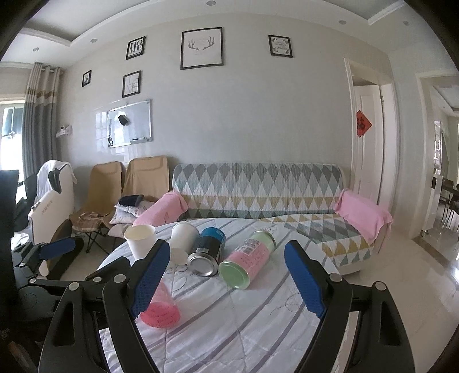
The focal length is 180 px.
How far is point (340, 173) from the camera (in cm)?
144.4
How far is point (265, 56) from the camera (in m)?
1.305
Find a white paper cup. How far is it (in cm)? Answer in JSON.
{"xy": [140, 237], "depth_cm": 34.0}
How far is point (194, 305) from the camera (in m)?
0.261
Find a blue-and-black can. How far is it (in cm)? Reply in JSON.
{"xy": [204, 259], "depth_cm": 32.5}
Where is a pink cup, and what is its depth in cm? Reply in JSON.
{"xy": [161, 314], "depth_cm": 20.4}
